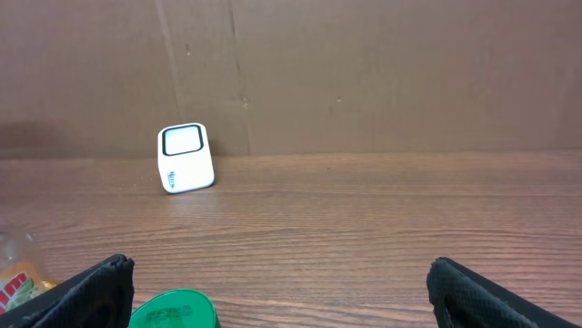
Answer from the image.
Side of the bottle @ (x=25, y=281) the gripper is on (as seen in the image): right
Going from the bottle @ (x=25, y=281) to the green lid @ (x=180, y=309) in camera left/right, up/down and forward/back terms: 12.8 centimetres to the right, 1.1 centimetres down and 2.0 centimetres back.
